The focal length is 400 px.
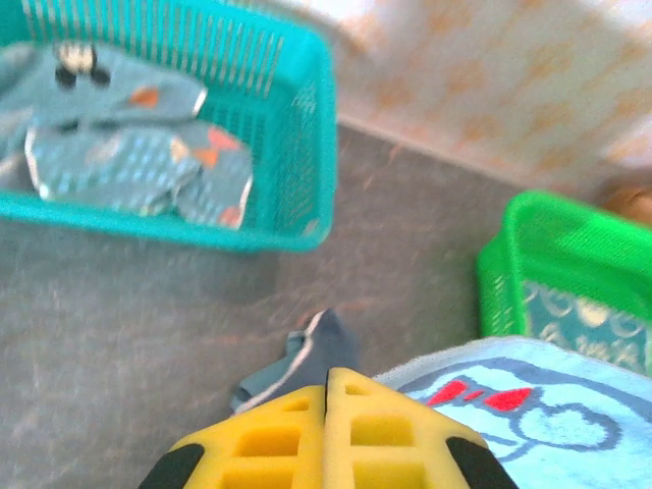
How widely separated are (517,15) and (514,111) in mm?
142

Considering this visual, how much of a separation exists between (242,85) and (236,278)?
0.762 feet

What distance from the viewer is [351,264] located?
460mm

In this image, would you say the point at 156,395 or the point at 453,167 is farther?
the point at 453,167

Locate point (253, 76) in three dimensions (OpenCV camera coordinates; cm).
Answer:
(-7.9, -19.6, 46.4)

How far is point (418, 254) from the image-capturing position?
1.633 feet

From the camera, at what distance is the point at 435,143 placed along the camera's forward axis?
1.964ft

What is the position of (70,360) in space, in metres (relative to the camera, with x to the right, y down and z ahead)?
(-0.209, 0.096, 0.332)

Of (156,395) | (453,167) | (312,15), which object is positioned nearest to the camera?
(156,395)

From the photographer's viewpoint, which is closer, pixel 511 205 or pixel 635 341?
pixel 511 205

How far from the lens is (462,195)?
0.56 m

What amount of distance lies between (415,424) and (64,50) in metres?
0.49

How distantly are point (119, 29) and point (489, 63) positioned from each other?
420 millimetres

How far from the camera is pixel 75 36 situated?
41.8 centimetres

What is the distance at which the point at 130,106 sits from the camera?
0.40m

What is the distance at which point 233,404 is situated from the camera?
361 millimetres

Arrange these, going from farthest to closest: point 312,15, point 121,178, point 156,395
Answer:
point 312,15, point 121,178, point 156,395

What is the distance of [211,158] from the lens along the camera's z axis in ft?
1.40

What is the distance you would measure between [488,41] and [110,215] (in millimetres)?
439

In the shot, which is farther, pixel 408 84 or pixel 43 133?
pixel 408 84

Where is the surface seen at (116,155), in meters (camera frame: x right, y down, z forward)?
(-0.187, -0.083, 0.365)

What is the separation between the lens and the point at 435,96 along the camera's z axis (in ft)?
1.75

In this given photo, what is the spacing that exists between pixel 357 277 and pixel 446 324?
0.12m
